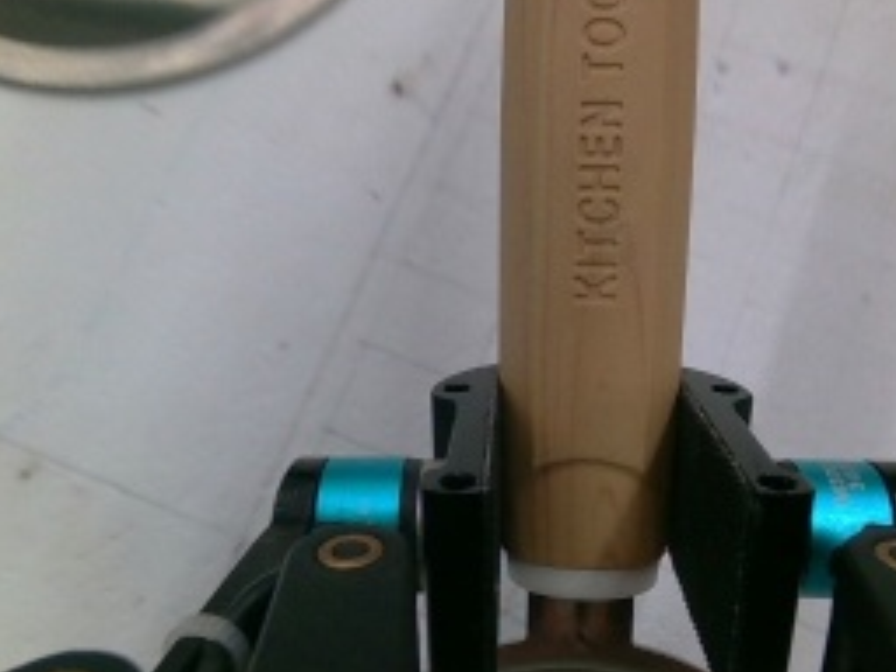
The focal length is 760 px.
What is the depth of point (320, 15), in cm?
17.7
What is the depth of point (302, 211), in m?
0.166
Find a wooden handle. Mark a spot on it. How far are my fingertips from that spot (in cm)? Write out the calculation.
Where the fingertips would meet: pixel (576, 446), depth ~ 11.4 cm
Wooden handle: pixel (600, 29), depth ~ 8.1 cm
Forward = object depth - fingertip depth = 8.1 - 11.4 = -3.3 cm
Right of the fingertips ~ 0.0 cm
Down from the fingertips ~ -4.7 cm
Total distance = sqrt(forward**2 + right**2 + down**2) = sqrt((-3.3)**2 + 0.0**2 + (-4.7)**2) = 5.7 cm
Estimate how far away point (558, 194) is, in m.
0.081
